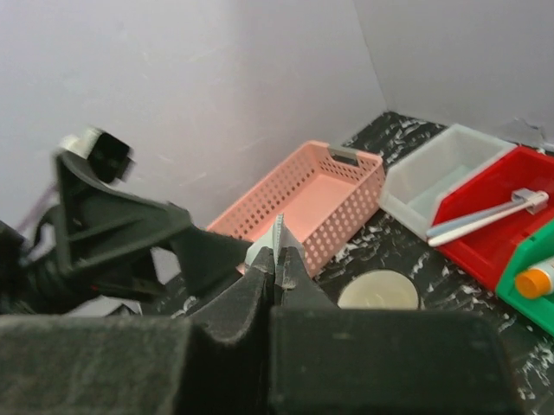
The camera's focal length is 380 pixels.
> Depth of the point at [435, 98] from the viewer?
The point at [435, 98] sits about 742 millimeters away.
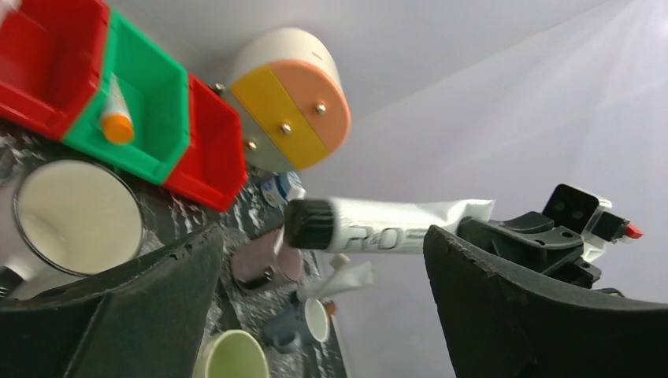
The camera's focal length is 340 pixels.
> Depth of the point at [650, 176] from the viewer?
The point at [650, 176] sits about 678 millimeters away.
